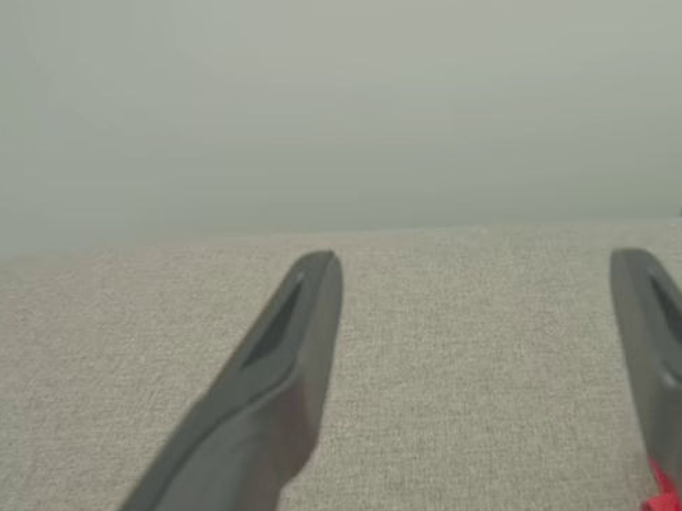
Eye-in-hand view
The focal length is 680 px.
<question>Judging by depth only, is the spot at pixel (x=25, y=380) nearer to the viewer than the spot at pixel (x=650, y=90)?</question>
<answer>Yes.</answer>
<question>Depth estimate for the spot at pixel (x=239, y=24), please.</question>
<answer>66.4 centimeters.</answer>
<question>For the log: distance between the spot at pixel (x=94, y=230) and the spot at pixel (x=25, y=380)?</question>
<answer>45.7 centimeters.</answer>
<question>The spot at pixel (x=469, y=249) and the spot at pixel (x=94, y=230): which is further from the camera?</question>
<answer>The spot at pixel (x=94, y=230).</answer>
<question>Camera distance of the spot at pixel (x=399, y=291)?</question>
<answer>37.1 centimeters.</answer>
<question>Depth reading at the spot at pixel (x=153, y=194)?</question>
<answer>76.6 centimeters.</answer>
